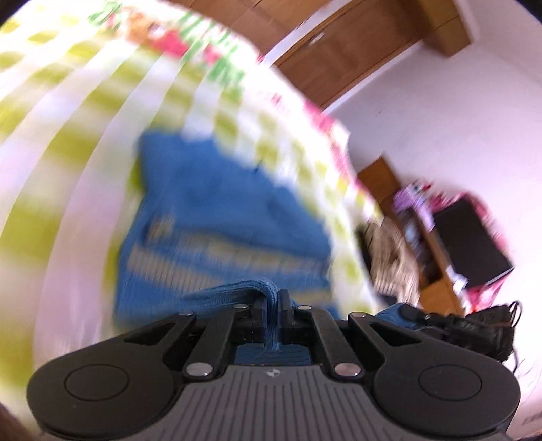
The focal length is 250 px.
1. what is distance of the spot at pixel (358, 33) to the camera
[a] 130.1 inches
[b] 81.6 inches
b
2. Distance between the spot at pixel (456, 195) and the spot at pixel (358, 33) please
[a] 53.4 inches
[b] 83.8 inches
b
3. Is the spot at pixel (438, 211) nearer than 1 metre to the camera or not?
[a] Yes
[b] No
b
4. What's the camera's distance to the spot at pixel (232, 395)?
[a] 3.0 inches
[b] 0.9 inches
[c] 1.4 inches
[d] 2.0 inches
d
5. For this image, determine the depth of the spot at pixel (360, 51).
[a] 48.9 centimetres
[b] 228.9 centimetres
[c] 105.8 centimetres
b
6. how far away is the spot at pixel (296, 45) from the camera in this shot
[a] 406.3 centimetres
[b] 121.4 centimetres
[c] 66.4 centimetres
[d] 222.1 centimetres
d
